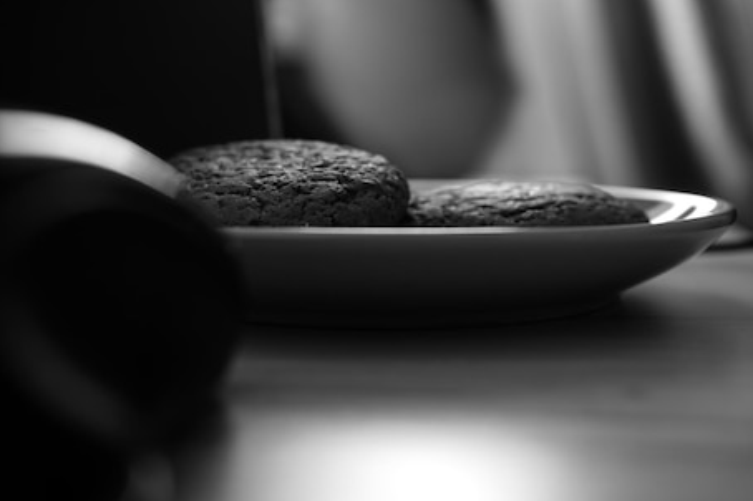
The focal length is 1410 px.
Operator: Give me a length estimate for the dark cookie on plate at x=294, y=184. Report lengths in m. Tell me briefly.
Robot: Probably 0.081 meters.
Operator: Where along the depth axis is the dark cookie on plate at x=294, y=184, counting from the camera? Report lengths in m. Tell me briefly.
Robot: Looks like 0.466 meters.
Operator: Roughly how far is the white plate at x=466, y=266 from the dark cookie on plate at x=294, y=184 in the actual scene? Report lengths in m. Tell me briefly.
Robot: It comes to 0.081 meters.
